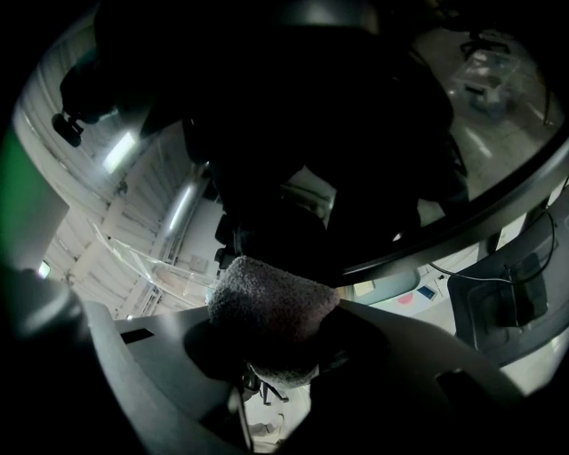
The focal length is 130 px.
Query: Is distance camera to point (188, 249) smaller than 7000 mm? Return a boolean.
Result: true
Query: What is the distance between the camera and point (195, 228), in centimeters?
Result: Looks like 421.8 cm.
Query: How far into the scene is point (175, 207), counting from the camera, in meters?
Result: 2.978 m from the camera.
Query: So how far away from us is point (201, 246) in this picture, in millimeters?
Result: Maybe 4127 mm.
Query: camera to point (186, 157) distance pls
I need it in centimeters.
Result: It's roughly 277.4 cm from the lens.
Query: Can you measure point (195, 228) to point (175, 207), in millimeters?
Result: About 1393 mm.
